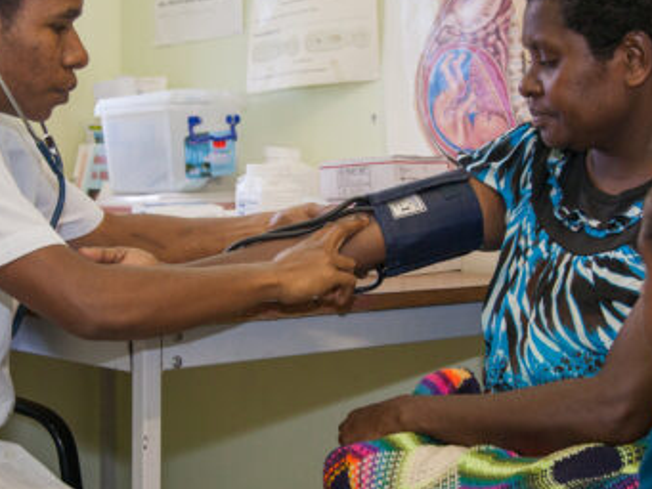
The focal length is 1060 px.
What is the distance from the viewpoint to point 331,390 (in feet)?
7.43

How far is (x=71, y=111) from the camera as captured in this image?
2.71m

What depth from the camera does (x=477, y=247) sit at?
5.01 feet

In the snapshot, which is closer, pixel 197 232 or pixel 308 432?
pixel 197 232

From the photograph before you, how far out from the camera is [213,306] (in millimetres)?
1246

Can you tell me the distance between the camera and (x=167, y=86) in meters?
2.64

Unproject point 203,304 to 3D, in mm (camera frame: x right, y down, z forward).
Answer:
(-144, 70, 1240)

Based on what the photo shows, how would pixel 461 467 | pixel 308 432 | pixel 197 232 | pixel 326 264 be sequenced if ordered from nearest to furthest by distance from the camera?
pixel 461 467, pixel 326 264, pixel 197 232, pixel 308 432

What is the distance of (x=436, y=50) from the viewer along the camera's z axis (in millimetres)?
2037

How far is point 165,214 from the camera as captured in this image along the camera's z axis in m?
1.96

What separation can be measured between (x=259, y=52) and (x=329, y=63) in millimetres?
235

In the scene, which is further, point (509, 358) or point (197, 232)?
point (197, 232)

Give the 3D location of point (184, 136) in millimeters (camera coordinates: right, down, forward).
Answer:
(-299, -228, 2221)

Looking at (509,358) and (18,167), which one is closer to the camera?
(509,358)

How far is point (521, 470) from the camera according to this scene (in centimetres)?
109

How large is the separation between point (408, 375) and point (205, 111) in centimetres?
70

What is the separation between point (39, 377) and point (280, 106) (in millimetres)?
936

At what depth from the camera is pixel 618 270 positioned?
3.99 ft

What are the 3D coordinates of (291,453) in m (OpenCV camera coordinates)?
(-0.08, 0.46, 2.36)

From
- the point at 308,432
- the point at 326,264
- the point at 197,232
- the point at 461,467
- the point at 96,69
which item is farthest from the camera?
the point at 96,69

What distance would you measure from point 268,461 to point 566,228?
4.21 feet

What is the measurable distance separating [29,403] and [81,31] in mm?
1391

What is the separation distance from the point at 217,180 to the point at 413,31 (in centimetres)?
56
